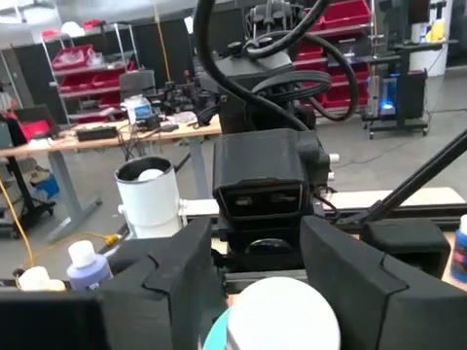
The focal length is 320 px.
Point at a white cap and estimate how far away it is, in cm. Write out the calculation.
Location: (83, 254)
Edges: (78, 241), (85, 265)
Size in the image = √((85 - 78)² + (265 - 241)²) = 25 px
Physical size ≈ 3.2 cm
Depth = focal length · physical size / size in the image = 320 · 3.2 / 25 = 41.0 cm
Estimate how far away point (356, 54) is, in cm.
364.2
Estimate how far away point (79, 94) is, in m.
4.58
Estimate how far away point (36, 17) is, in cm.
486.0
